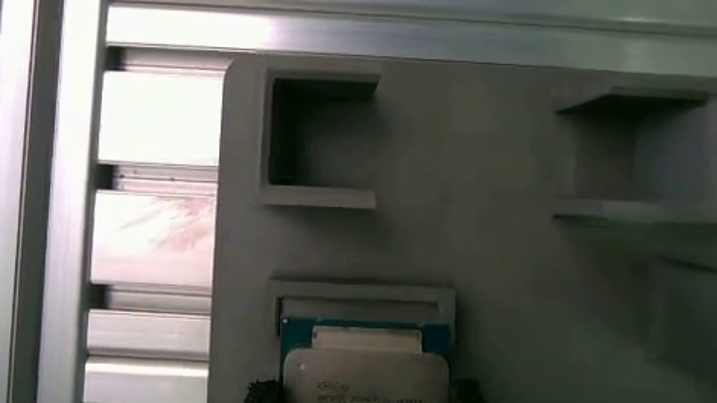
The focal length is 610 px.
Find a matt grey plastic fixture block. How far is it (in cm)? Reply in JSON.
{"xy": [649, 148], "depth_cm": 18.5}
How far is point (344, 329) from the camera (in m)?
0.16
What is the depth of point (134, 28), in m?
0.20
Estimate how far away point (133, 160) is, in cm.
20.2
